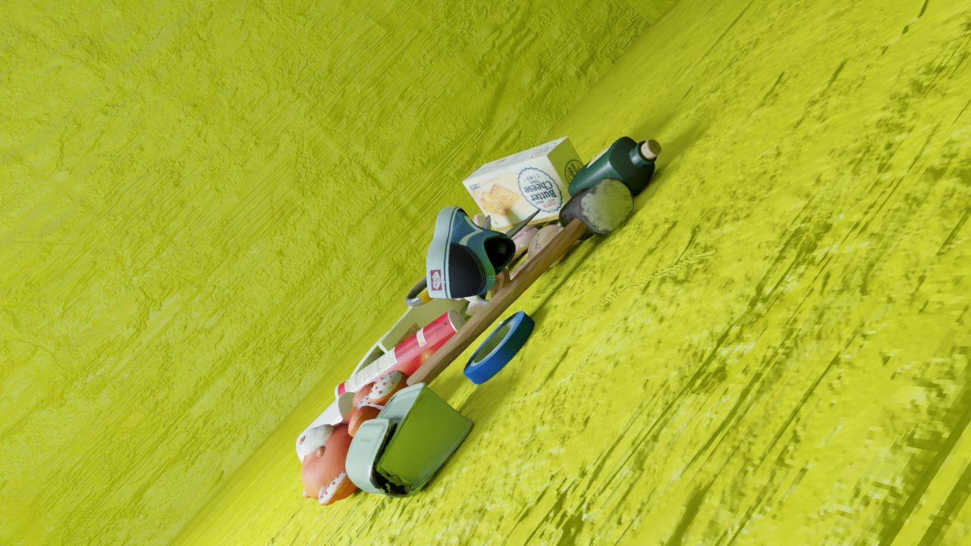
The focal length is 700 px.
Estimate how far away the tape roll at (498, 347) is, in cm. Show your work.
Opposite edges: (529, 316), (469, 380)
Actual span across the view ≈ 9.5 cm
Apparent span = √((529 − 469)² + (380 − 316)²) = 88 px
Distance from the camera = focal length × actual span ÷ apparent span = 700 × 9.5 ÷ 88 = 75.6 cm
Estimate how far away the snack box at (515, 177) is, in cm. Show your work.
Opposite edges: (474, 200), (583, 163)
Actual span across the view ≈ 17.8 cm
Apparent span = √((583 − 474)² + (200 − 163)²) = 115 px
Distance from the camera = focal length × actual span ÷ apparent span = 700 × 17.8 ÷ 115 = 108.3 cm
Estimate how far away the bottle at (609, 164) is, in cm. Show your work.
Opposite edges: (569, 195), (659, 144)
Actual span across the view ≈ 12.5 cm
Apparent span = √((659 − 569)² + (195 − 144)²) = 103 px
Distance from the camera = focal length × actual span ÷ apparent span = 700 × 12.5 ÷ 103 = 85.0 cm
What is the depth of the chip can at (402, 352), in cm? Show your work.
Opposite edges: (338, 396), (461, 314)
Actual span across the view ≈ 21.2 cm
Apparent span = √((461 − 338)² + (396 − 314)²) = 148 px
Distance from the camera = focal length × actual span ÷ apparent span = 700 × 21.2 ÷ 148 = 100.3 cm
